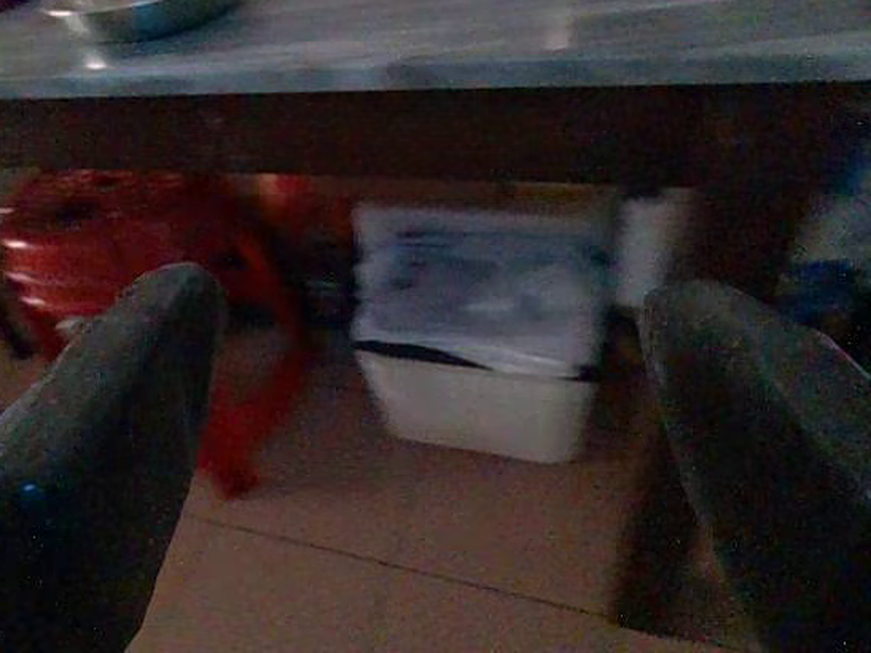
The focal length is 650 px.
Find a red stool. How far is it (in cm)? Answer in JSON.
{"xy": [126, 230], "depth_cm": 76.3}
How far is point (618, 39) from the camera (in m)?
0.34
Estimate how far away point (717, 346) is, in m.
0.08
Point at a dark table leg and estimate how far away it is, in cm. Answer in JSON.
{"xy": [769, 155], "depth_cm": 34.2}
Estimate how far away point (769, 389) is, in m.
0.07
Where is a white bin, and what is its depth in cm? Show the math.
Position in the image: (476, 410)
Edges: (378, 396), (585, 425)
Size in pixels = sqrt((585 - 378)^2 + (425 - 396)^2) = 209 px
True size: about 28.3 cm
Distance = focal length * true size / size in pixels = 650 * 28.3 / 209 = 88.0 cm
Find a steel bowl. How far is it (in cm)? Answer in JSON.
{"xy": [147, 11], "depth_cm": 44.1}
